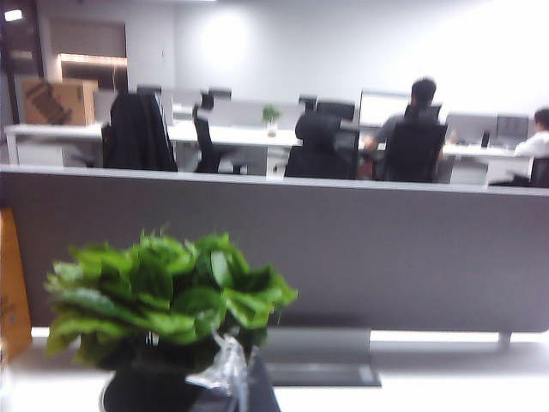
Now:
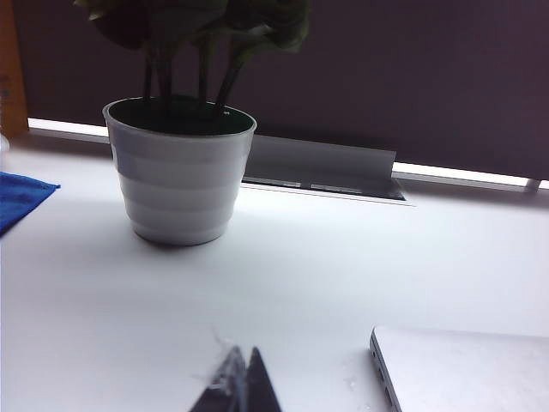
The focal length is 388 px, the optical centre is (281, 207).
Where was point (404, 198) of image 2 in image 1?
[381, 382]
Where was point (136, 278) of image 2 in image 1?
out of view
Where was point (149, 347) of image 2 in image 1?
out of view
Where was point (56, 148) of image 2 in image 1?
[57, 365]
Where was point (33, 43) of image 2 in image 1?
[35, 271]
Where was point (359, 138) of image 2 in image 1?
[335, 316]
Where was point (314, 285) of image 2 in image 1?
out of view
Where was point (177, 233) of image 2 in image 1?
out of view
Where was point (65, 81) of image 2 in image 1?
hidden
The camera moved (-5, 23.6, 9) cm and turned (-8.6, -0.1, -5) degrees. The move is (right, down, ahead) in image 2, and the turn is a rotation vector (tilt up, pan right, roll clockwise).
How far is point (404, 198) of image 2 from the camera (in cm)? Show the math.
In image 1: (381, 382)
Lens distortion: small
With the camera's turn undone = (381, 382) rotated by (8.6, 0.1, 5) degrees = (364, 323)
Disparity in y = 323 - 198 = 125 px
Pixels from centre = 323 - 207 = 116 px
Depth = (focal length * move down - pixels from centre * move ahead) / disparity = (388 * 23.6 - 116 * 9) / 125 = (9156.8 - 1044) / 125 = 8112.8 / 125 = 64.9 cm
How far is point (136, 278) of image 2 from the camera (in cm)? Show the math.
In image 1: out of view, so can't triangulate
Depth ≈ 36.6 cm
